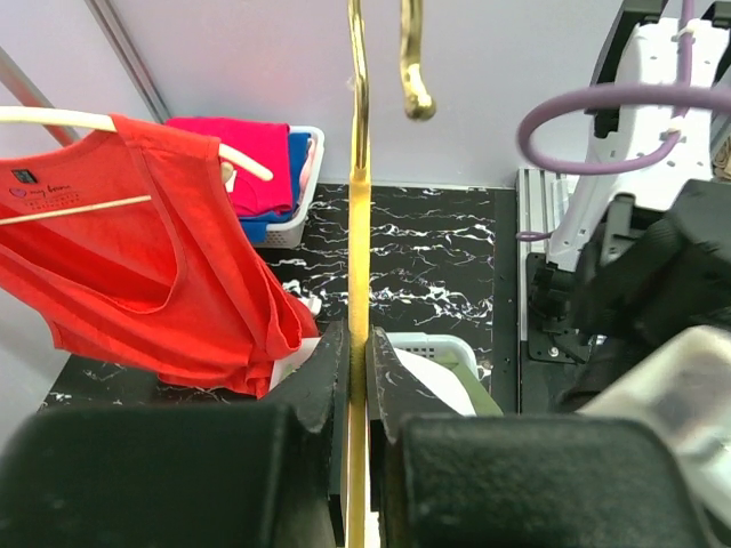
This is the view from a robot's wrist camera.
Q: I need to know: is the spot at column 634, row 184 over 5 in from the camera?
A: yes
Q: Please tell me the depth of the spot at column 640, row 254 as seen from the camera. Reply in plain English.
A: 7.6 in or so.
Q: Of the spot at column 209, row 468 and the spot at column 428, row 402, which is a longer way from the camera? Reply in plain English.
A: I think the spot at column 428, row 402.
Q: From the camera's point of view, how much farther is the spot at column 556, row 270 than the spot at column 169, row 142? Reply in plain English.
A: Something like 9.8 in.
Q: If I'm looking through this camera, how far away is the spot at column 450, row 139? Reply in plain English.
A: 33.9 in.
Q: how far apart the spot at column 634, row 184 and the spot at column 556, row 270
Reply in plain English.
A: Close to 13.1 in.
